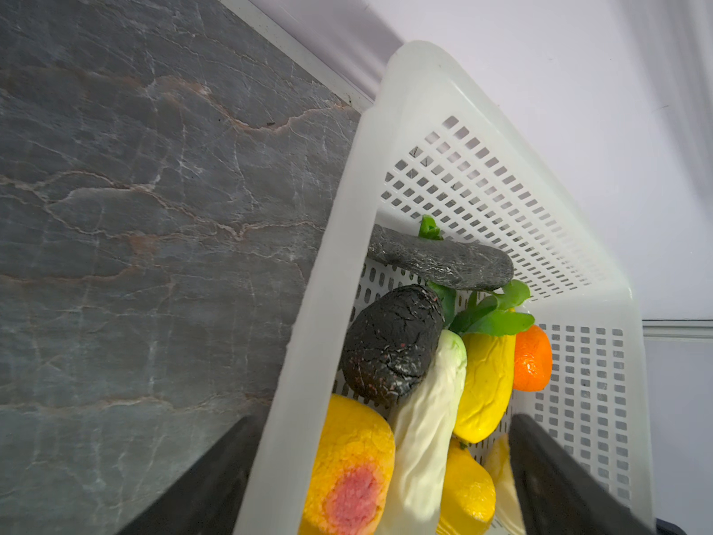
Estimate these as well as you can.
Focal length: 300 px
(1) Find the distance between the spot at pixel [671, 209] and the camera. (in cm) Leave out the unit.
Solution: 31.6
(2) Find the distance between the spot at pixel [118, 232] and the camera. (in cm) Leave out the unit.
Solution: 15.8
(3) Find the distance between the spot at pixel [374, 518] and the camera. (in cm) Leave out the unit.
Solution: 14.5
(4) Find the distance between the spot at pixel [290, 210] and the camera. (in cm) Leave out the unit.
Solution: 20.8
